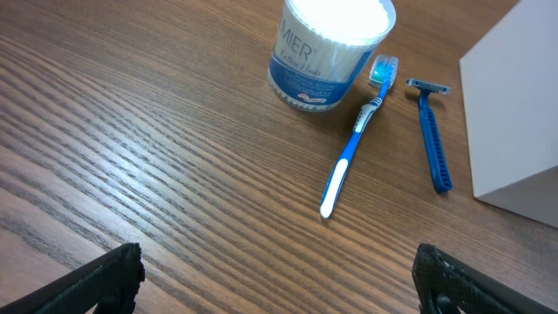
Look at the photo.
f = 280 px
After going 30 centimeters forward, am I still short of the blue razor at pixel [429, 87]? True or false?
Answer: False.
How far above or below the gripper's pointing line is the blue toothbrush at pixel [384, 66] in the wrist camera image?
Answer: 3.0 centimeters up.
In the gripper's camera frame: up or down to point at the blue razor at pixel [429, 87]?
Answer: Up.
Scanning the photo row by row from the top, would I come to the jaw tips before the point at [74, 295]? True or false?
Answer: True.
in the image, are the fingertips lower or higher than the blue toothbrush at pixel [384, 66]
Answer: Lower.
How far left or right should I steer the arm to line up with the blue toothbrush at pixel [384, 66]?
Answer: 10.4 centimeters right.
